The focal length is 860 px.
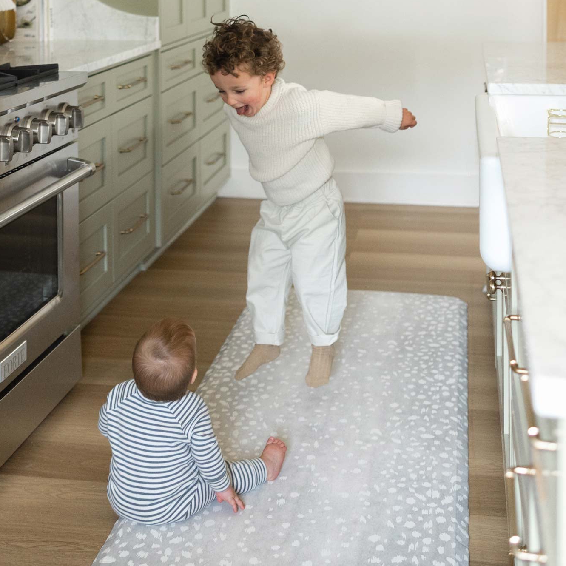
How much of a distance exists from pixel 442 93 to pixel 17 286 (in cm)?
287

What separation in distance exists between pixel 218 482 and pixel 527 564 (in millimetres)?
724

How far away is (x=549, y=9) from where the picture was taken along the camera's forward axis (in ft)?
13.1

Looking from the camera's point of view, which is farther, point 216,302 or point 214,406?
point 216,302

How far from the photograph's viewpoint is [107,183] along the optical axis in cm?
282

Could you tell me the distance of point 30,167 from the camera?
2.00 m

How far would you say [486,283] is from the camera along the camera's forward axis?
3.19 meters

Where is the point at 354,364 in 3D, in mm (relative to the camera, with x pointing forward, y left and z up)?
(2596, -213, -245)

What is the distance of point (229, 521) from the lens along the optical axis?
1.83 m

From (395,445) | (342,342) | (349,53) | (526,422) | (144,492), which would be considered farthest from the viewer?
(349,53)

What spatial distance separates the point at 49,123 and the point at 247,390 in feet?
2.98

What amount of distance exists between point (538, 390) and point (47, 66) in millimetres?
1847

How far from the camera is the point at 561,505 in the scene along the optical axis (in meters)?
0.76

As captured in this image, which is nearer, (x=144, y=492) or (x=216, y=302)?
(x=144, y=492)

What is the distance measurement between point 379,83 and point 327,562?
3.09 metres

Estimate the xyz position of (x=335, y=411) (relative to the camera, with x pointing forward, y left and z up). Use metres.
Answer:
(2.31, -0.14, -0.34)

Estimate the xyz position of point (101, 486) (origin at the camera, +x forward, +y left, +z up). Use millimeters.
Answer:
(1970, 413, -464)

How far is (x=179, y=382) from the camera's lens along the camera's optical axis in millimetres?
1681

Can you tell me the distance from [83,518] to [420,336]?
1337 millimetres

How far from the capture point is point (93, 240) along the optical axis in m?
2.75

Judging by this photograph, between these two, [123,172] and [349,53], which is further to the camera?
[349,53]

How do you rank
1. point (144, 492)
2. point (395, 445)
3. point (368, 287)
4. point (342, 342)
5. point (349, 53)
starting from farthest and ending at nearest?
1. point (349, 53)
2. point (368, 287)
3. point (342, 342)
4. point (395, 445)
5. point (144, 492)

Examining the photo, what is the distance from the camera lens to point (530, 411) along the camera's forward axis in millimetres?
1028
